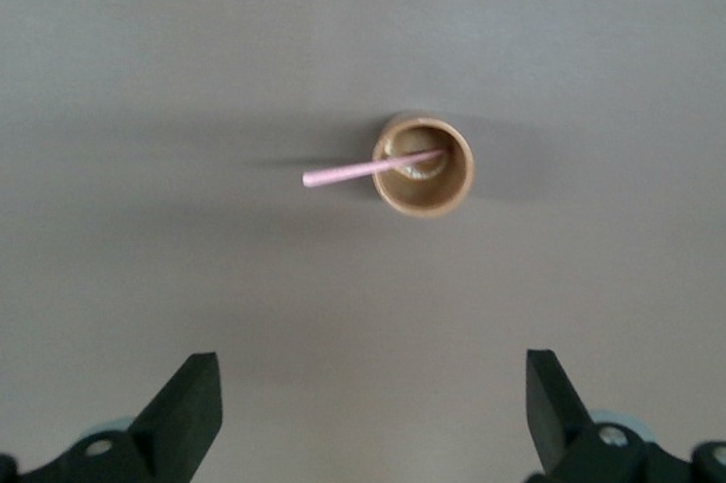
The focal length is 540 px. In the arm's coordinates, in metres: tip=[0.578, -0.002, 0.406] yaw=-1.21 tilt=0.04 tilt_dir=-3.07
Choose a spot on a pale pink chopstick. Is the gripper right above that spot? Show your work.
Pale pink chopstick: at (314, 178)
Where the gripper would land: (397, 171)
Gap right in the picture ~ -0.064 m
Gap up in the picture ~ 0.011 m
Picture right, in the arm's axes = (cos(yaw), sin(yaw)) = (cos(-1.21), sin(-1.21)) = (0.353, -0.936)
Picture up, in the arm's axes = (-sin(yaw), cos(yaw)) = (0.936, 0.353)
Move = gap right * picture right + gap up * picture up = -0.064 * (0.353, -0.936) + 0.011 * (0.936, 0.353) = (-0.012, 0.064) m
Target = tip + move = (0.578, -0.002) + (-0.012, 0.064) = (0.566, 0.062) m
Distance to move = sqrt((-0.012)**2 + 0.064**2) = 0.065 m
Lined up (within 0.02 m)? 0.065 >= 0.02, so no
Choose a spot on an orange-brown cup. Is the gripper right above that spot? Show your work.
Orange-brown cup: at (431, 188)
Where the gripper would land: (397, 171)
Gap right in the picture ~ 0.031 m
Gap up in the picture ~ -0.014 m
Picture right, in the arm's axes = (cos(yaw), sin(yaw)) = (cos(-1.21), sin(-1.21)) = (0.353, -0.936)
Picture up, in the arm's axes = (-sin(yaw), cos(yaw)) = (0.936, 0.353)
Move = gap right * picture right + gap up * picture up = 0.031 * (0.353, -0.936) + (-0.014) * (0.936, 0.353) = (-0.002, -0.034) m
Target = tip + move = (0.578, -0.002) + (-0.002, -0.034) = (0.576, -0.036) m
Distance to move = sqrt((-0.002)**2 + (-0.034)**2) = 0.034 m
Lined up (within 0.02 m)? 0.034 >= 0.02, so no
